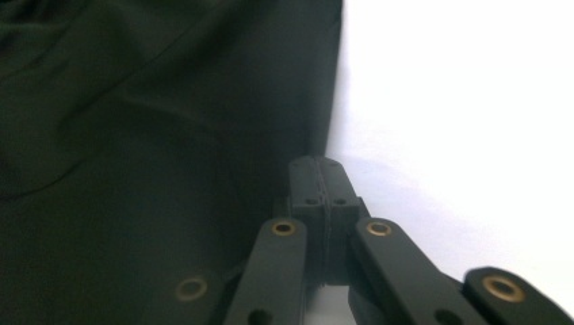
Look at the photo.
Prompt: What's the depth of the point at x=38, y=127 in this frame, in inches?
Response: Around 6.5 inches.

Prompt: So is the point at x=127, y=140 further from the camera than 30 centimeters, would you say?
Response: No.

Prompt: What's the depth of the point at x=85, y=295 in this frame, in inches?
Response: Around 4.7 inches.

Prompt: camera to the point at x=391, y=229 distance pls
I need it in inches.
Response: Around 2.8 inches.

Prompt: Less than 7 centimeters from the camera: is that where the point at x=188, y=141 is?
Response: No.

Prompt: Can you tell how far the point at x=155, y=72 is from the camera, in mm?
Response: Around 175 millimeters.

